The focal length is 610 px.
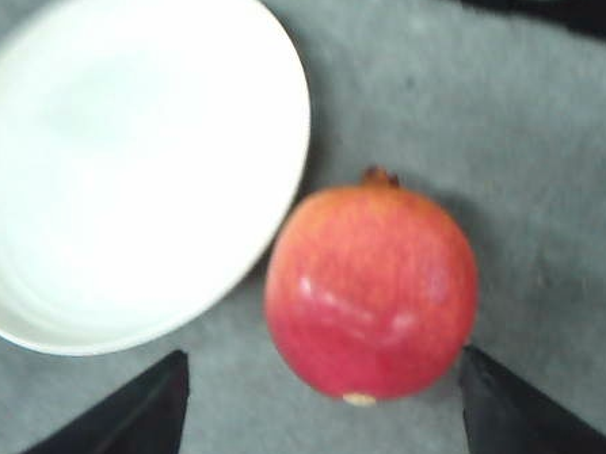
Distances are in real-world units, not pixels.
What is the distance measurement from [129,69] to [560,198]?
0.234 m

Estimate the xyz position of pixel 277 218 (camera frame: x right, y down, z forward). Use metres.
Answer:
(-0.011, -0.004, 0.266)

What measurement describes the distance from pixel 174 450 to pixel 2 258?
24.1 cm

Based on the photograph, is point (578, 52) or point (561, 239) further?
point (578, 52)

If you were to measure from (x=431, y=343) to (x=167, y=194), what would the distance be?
0.550ft

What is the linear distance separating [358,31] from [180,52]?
0.320ft

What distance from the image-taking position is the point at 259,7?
0.299 meters

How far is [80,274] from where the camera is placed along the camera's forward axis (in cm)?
30.9

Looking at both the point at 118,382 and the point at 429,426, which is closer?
the point at 429,426

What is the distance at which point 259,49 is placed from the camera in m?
0.302

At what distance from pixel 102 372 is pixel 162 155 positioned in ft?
0.363

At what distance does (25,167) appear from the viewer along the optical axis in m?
0.342

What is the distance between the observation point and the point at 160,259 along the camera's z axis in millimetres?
298

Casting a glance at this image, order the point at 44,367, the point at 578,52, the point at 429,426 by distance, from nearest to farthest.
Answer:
1. the point at 429,426
2. the point at 578,52
3. the point at 44,367

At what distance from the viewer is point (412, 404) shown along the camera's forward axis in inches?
9.71

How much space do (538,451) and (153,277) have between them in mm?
234

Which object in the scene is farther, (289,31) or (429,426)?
(289,31)

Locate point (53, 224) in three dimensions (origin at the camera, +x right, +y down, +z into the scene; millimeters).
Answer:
(-129, -1, 324)

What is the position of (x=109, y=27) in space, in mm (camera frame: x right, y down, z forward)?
(-107, -111, 344)

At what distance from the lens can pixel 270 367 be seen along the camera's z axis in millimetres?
269

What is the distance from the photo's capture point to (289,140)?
0.919ft

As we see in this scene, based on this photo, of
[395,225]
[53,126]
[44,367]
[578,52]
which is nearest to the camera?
[395,225]

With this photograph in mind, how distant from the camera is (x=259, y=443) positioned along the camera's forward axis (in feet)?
0.854
